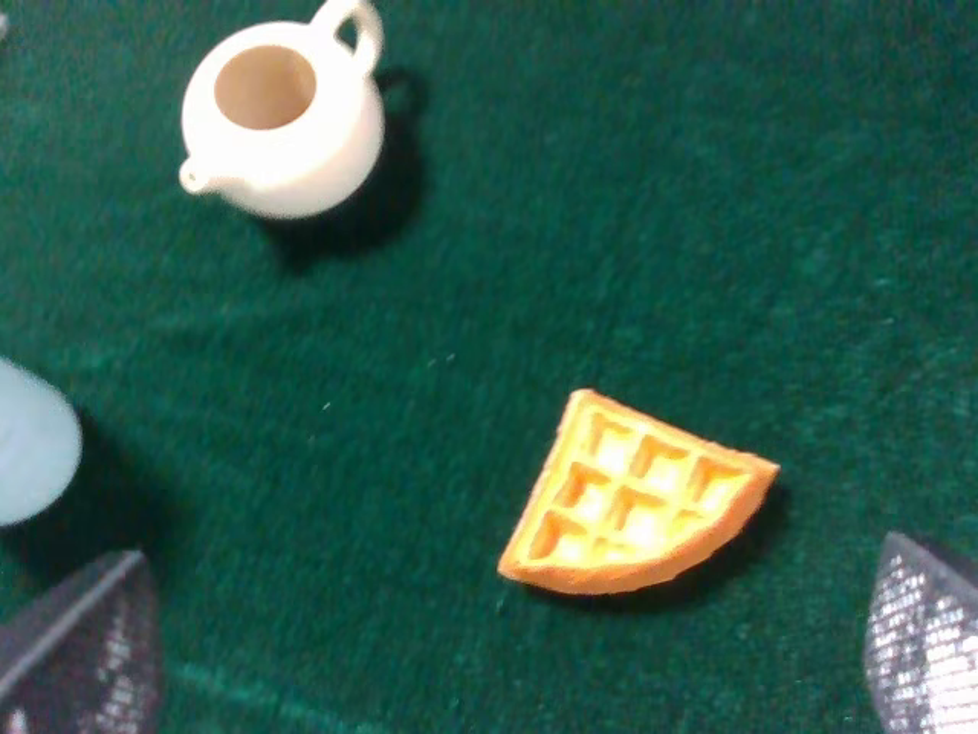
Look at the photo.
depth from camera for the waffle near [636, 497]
36.5 cm
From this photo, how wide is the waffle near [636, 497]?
7.3 cm
